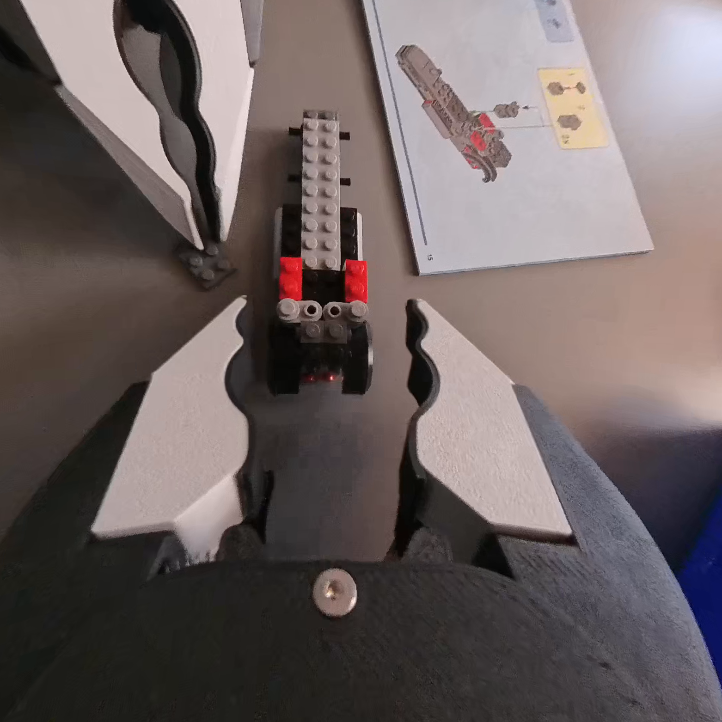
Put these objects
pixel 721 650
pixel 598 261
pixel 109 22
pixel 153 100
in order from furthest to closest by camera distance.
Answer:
1. pixel 598 261
2. pixel 153 100
3. pixel 721 650
4. pixel 109 22

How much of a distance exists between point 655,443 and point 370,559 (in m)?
0.138

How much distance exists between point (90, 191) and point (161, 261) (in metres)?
0.045

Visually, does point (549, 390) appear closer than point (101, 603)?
No

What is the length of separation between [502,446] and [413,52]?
0.696ft

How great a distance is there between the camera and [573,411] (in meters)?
0.175

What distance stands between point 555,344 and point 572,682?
0.153 m

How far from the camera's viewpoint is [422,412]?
89 mm

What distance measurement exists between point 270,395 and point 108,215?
4.11 inches

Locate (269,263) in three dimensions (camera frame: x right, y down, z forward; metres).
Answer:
(-0.041, -0.044, 0.159)

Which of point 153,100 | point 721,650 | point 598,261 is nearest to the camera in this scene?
point 721,650

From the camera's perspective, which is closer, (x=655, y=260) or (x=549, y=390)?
(x=549, y=390)

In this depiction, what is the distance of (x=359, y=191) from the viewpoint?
17.3 centimetres

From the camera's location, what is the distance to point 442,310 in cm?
17.1

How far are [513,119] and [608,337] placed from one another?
0.400ft

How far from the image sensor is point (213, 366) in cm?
9.4

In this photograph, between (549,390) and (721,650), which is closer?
(721,650)

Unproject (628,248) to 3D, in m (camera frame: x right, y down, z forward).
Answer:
(0.133, -0.058, 0.194)

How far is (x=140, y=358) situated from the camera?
14.3cm

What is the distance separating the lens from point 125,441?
7.4cm

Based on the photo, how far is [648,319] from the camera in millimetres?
190

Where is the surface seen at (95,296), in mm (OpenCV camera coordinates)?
(-109, -27, 143)

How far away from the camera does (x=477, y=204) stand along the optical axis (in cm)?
18.2
